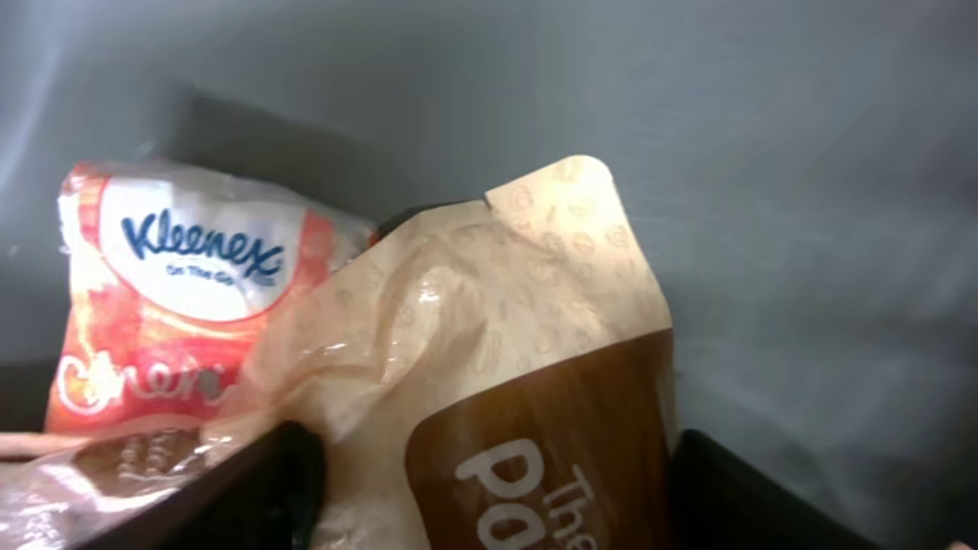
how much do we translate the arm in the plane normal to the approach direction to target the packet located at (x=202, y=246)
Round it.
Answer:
left 5cm, up 4cm
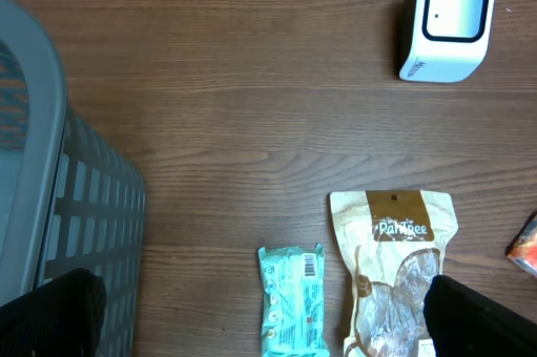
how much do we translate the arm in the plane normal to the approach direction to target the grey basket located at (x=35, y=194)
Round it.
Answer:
left 9cm, up 1cm
